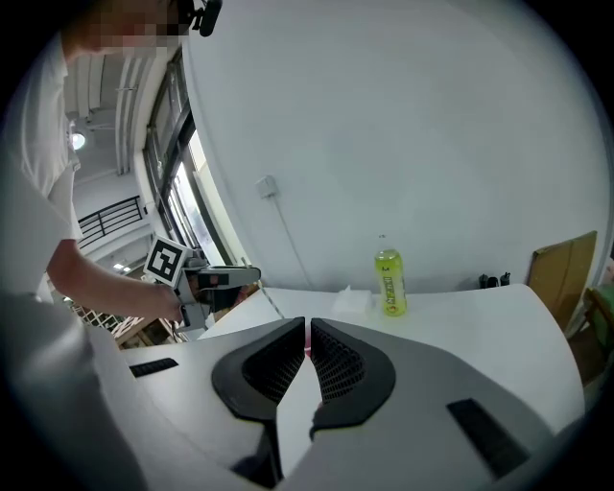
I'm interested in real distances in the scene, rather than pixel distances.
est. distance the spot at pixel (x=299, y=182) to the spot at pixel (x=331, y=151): 16.7 cm
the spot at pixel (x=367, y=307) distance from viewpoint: 36.4 cm
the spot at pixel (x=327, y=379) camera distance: 7.3 cm
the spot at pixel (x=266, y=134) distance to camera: 51.5 cm
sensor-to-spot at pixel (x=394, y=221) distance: 44.0 cm
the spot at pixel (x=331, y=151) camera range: 44.5 cm
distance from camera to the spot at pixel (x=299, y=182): 54.3 cm
